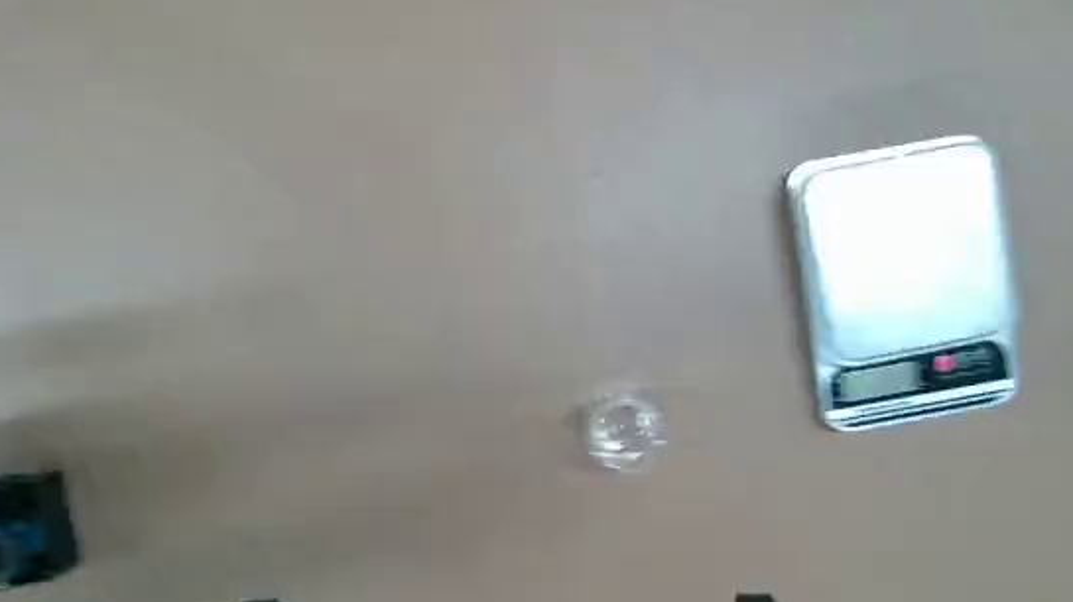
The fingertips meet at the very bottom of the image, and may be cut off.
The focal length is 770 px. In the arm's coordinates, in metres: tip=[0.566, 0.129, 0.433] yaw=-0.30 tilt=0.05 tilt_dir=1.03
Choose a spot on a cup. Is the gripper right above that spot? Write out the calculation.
Cup: pixel (623, 429)
Where the gripper would land: (543, 370)
Error right in the picture ≈ 0.060 m
Error up in the picture ≈ -0.046 m
Picture right, in the arm's axes = (cos(yaw), sin(yaw)) = (cos(-0.30), sin(-0.30)) = (0.955, -0.296)
Picture up, in the arm's axes = (-sin(yaw), cos(yaw)) = (0.296, 0.955)
Move = error right · picture right + error up · picture up = 0.060 · (0.955, -0.296) + (-0.046) · (0.296, 0.955) = (0.044, -0.062) m
Goal = tip + move = (0.566, 0.129) + (0.044, -0.062) = (0.610, 0.067) m
Length of the move = √(0.044² + (-0.062)²) = 0.076 m
Lined up (within 0.02 m)? 0.076 ≥ 0.02, so no
